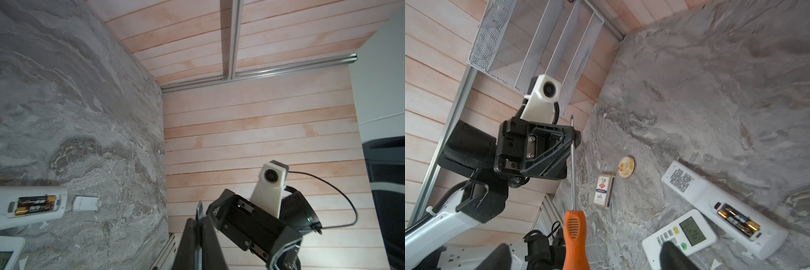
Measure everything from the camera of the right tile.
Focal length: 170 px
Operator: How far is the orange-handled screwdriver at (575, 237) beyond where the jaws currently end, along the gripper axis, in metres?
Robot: Approximately 0.047 metres.
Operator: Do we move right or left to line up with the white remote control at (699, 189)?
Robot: From what I can see, right.
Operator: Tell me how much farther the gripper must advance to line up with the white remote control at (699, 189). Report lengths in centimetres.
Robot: 18.4 centimetres ahead.
